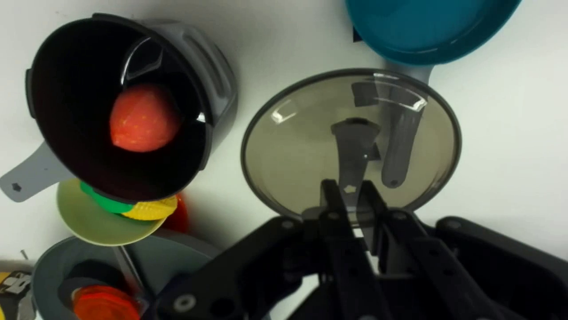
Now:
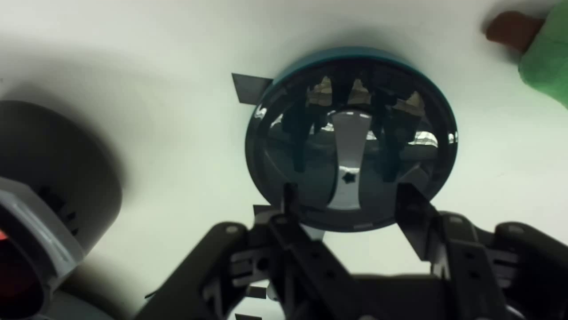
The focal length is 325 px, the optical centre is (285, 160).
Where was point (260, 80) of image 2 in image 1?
out of view
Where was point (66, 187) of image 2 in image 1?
[213, 57]
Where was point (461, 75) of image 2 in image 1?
out of view
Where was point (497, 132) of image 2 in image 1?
out of view
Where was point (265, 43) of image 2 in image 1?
out of view
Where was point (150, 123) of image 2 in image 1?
[258, 24]
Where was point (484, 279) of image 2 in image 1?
on the gripper
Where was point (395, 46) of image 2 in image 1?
out of view
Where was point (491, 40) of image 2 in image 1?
out of view
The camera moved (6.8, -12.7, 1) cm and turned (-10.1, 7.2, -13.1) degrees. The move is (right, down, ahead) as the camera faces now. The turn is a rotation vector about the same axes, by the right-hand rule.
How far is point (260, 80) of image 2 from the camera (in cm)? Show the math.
Same point in image 1: out of view, so can't triangulate
Depth by eye ≈ 19.0 cm
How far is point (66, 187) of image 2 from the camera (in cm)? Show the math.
Same point in image 1: (213, 57)
Lens distortion: small
With the camera's turn undone = (213, 57) rotated by (10.1, -7.2, 13.1) degrees = (197, -36)
Disparity in y = -36 - 187 = -223 px
Pixels from centre = -36 - 160 = -196 px
Depth = (focal length · move down - pixels from centre · move ahead) / disparity = (325 · (-12.7) - (-196) · 1) / (-223) = (-4127.5 - (-196)) / (-223) = -3931.5 / (-223) = 17.6 cm
